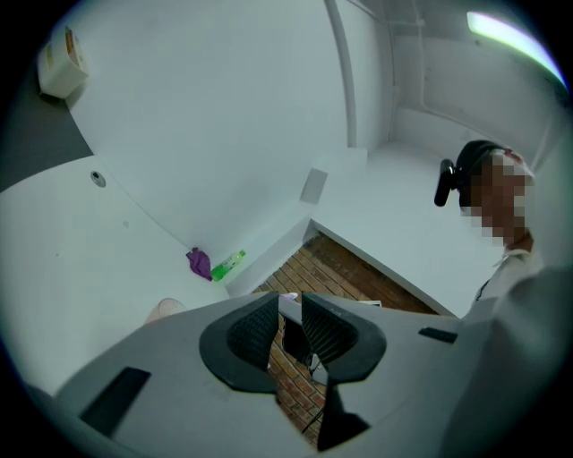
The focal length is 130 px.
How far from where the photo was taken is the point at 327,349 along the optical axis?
72 millimetres

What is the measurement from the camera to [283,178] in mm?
715

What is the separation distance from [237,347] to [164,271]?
41.3 cm

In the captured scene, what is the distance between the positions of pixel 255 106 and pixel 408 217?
37.83 inches

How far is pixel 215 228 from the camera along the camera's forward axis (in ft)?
1.96

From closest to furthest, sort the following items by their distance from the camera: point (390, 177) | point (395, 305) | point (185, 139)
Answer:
point (185, 139) → point (395, 305) → point (390, 177)

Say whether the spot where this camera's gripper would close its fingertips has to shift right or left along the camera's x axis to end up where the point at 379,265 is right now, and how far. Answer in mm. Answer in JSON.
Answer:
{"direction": "right", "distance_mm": 435}

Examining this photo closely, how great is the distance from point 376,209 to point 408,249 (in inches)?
11.70

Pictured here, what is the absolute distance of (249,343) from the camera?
0.236 ft

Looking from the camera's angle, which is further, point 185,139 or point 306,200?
point 306,200

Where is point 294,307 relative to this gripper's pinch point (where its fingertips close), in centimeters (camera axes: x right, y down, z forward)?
(0.1, 5.5, 5.6)

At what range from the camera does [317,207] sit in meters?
0.81

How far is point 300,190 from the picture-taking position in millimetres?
839

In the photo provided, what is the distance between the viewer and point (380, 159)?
105.2cm

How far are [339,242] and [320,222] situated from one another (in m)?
0.17

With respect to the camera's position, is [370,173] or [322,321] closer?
[322,321]

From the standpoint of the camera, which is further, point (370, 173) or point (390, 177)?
point (370, 173)

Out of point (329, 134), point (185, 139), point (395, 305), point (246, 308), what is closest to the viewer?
point (246, 308)

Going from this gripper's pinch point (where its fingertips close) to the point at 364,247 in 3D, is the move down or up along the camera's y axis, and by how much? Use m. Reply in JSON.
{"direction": "down", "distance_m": 0.049}

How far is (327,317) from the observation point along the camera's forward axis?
76 mm

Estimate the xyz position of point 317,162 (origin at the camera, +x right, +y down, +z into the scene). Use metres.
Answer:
(0.195, -0.419, 0.814)

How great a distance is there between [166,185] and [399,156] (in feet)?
5.83

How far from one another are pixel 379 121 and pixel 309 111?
0.91 m

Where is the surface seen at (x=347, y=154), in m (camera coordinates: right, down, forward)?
(0.439, -0.528, 0.863)

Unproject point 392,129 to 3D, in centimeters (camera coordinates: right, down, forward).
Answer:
(122.6, -114.0, 112.5)

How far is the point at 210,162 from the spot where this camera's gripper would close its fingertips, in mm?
543

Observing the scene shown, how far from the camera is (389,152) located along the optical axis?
109.7 cm
